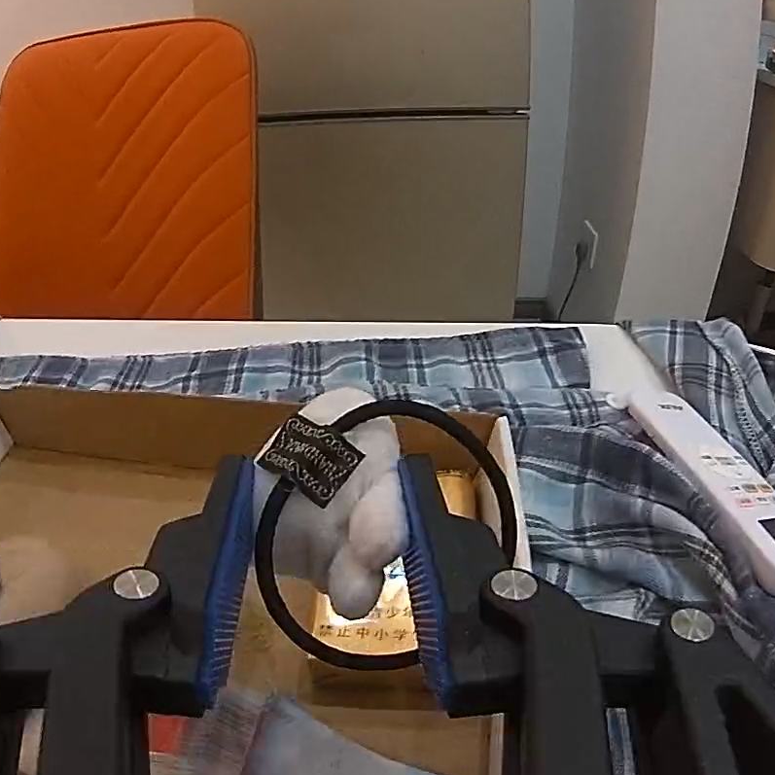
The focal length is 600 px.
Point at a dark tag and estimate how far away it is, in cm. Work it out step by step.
Location: (314, 457)
Edge pixels: (292, 484), (330, 430)
Size in the image = √((330 - 292)² + (484 - 430)²) = 66 px
Physical size ≈ 1.3 cm
Depth = focal length × physical size / size in the image = 600 × 1.3 / 66 = 11.8 cm
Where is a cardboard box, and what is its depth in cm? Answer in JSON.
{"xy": [76, 470], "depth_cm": 25.7}
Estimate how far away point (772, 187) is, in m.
0.973
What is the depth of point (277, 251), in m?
1.041
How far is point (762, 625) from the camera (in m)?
0.144
